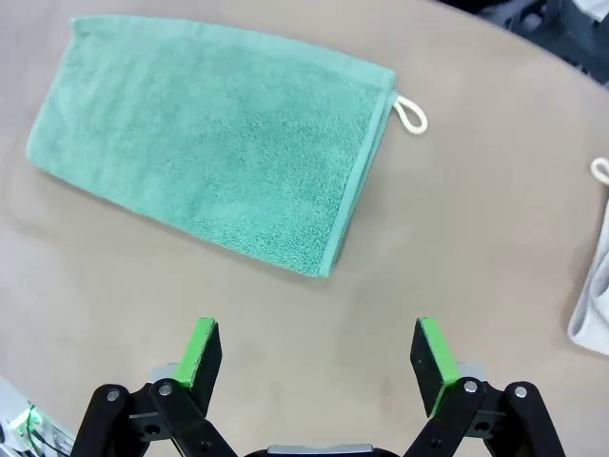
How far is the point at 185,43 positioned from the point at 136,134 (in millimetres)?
94

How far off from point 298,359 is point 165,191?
7.09 inches

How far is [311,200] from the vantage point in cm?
25.4

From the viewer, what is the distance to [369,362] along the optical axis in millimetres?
272

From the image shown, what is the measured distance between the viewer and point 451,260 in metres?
0.256

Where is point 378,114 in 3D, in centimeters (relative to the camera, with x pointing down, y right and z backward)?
(-9.2, 5.5, -24.6)

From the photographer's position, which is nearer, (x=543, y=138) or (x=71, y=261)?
(x=543, y=138)

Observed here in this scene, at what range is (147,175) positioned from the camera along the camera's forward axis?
271mm

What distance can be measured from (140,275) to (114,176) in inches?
3.70

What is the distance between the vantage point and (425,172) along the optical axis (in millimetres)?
253

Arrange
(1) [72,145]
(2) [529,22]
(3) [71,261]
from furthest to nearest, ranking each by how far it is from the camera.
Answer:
1. (3) [71,261]
2. (1) [72,145]
3. (2) [529,22]

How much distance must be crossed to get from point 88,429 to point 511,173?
0.997 feet

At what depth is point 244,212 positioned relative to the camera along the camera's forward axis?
259mm

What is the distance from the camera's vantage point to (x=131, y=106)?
27.2cm

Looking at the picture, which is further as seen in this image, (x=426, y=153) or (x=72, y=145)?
(x=72, y=145)

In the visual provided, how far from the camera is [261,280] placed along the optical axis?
0.908 feet

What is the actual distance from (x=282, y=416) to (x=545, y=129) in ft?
1.146

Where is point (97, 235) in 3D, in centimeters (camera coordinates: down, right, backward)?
(0.0, -20.4, -29.4)

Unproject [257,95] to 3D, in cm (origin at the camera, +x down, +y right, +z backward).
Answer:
(-11.2, -3.8, -25.7)

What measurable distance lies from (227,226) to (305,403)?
0.558 ft

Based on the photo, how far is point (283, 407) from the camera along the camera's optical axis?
288 millimetres

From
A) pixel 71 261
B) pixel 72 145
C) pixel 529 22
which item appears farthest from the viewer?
pixel 71 261

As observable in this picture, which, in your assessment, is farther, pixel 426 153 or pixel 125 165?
pixel 125 165
